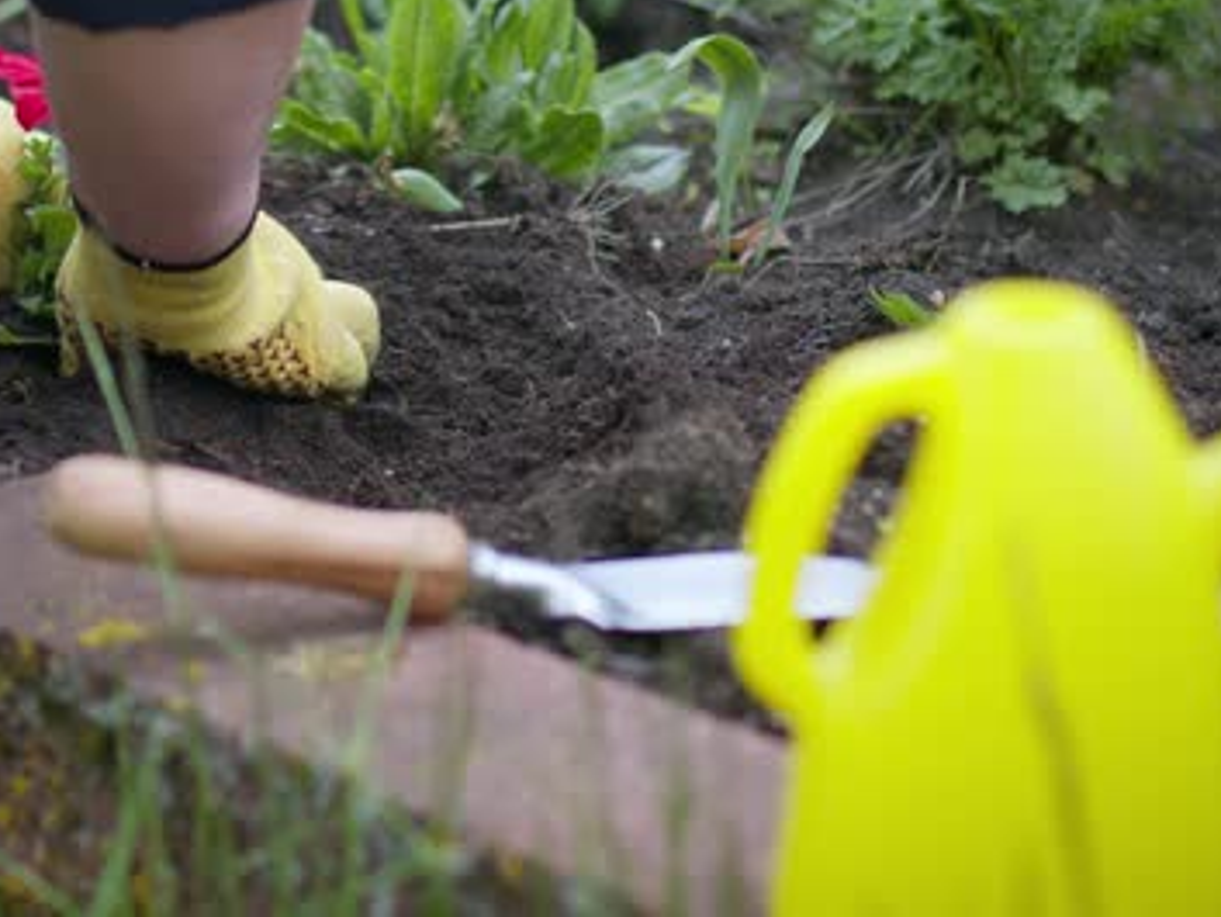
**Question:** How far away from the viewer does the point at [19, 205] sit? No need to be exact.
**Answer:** 140 cm or so.

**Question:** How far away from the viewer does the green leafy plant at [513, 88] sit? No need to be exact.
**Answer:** 156 cm or so.

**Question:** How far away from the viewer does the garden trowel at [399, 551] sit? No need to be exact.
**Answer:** 107 cm or so.

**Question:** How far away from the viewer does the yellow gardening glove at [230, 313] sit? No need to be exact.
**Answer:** 129 cm or so.

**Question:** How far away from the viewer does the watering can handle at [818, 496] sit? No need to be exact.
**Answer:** 95 cm or so.

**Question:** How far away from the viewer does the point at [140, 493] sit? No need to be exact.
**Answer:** 104 cm or so.

